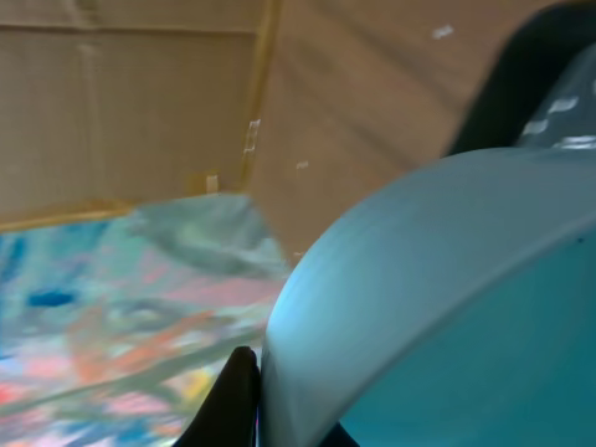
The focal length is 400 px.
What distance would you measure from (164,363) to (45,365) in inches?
8.83

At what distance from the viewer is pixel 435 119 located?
25.4cm

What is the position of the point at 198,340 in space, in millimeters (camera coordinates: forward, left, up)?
(786, 199, -233)

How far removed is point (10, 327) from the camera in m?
0.529

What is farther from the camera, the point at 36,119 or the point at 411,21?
the point at 36,119

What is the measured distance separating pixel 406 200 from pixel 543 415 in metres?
0.092

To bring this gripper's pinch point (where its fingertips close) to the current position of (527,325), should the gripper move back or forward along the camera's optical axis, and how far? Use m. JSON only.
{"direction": "forward", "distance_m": 0.028}

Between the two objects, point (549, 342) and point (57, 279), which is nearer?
point (549, 342)

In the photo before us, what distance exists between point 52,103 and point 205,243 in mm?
296

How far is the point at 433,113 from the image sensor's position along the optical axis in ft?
0.836

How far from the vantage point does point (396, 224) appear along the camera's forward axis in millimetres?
77

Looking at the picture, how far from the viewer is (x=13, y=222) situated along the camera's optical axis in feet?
1.368

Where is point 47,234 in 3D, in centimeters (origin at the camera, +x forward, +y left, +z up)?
(45.7, 30.0, -1.3)

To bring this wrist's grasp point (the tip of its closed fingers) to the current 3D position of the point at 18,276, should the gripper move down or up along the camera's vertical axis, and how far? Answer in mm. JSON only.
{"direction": "down", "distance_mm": 33}

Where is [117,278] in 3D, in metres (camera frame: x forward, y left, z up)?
(0.563, 0.262, -0.080)

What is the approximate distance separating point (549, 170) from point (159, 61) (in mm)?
381

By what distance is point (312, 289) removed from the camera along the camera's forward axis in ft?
0.267

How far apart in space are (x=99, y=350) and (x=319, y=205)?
510 mm

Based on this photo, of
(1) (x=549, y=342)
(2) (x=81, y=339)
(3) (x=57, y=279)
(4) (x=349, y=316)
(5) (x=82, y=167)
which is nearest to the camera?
(4) (x=349, y=316)

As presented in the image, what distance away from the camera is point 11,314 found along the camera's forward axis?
51.4 centimetres

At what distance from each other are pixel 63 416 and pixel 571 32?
3.071ft

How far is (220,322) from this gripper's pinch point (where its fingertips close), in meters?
0.712

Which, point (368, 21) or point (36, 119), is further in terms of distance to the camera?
point (36, 119)

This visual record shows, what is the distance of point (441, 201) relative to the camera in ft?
0.244

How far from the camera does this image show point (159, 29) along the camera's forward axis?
1.177ft

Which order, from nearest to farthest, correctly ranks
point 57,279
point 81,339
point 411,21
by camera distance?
point 411,21 → point 57,279 → point 81,339

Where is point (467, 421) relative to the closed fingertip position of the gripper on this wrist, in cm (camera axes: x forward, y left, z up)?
(3.5, -6.2, -2.8)
